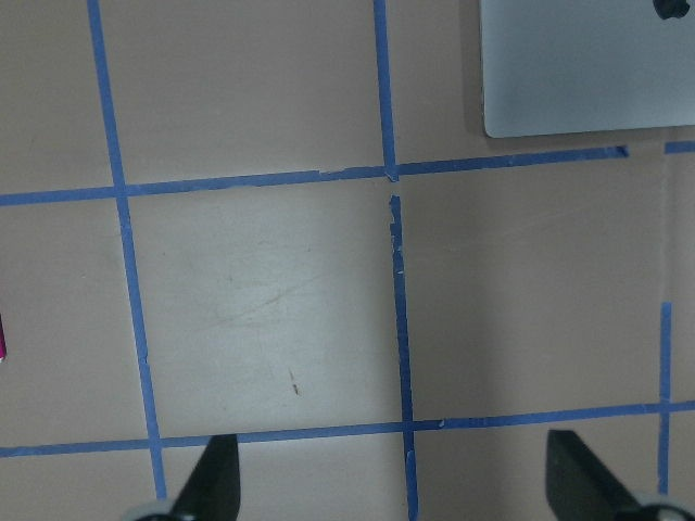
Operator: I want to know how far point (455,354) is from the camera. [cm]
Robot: Roughly 47.0 centimeters.
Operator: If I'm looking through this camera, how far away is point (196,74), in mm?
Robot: Roughly 433 millimeters.
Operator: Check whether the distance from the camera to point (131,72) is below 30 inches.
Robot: Yep.
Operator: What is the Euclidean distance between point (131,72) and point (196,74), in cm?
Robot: Roughly 5.5 centimeters.
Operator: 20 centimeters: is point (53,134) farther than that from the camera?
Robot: Yep.
